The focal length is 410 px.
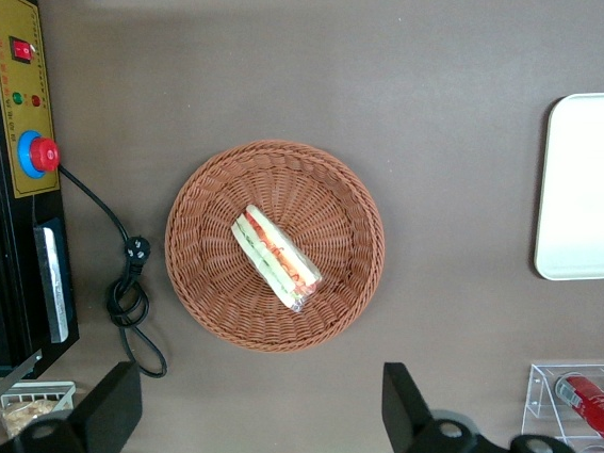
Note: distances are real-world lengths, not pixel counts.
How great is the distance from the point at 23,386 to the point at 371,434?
0.565m

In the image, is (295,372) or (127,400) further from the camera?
(295,372)

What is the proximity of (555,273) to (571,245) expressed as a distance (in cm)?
4.6

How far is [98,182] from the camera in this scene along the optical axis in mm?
579

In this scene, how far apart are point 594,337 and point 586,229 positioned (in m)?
0.179

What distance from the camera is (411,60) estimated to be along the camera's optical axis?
21.87 inches

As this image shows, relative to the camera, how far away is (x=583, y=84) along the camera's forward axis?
567mm

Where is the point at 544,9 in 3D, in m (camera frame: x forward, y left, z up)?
(0.546, -0.316, 0.283)

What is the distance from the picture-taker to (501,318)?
63.7cm

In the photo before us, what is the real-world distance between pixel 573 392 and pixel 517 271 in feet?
0.662

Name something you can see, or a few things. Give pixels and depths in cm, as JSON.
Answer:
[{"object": "basket", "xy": [207, 284], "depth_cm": 59.4}]

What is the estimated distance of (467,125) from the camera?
0.575 meters

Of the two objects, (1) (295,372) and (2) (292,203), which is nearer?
(2) (292,203)

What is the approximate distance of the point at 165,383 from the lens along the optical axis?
64.9 cm

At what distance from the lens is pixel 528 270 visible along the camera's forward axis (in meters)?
0.621

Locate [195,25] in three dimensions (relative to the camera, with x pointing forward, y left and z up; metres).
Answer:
(0.541, 0.139, 0.263)

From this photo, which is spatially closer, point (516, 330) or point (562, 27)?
point (562, 27)

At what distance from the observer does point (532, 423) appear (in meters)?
0.677
